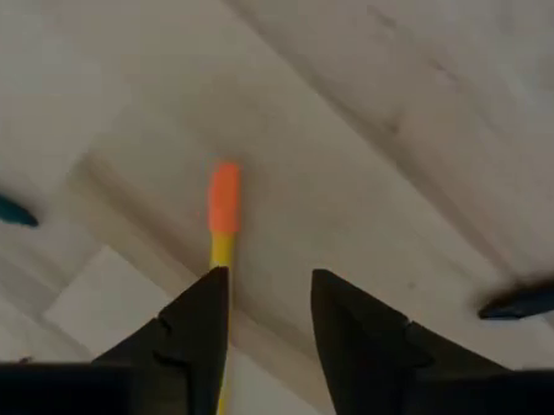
Advance the TCP 1.9 cm along its approach direction: would it remain short of the yellow pencil at column 223, row 191?
Options: Yes | No
=> Yes
Could you tell me how far to the left or right the yellow pencil at column 223, row 191 is from the fingers (centimetres)?
=> 1.7 cm left
gripper cam: up or down to line up with the yellow pencil at column 223, row 191?
Options: down | up
=> up
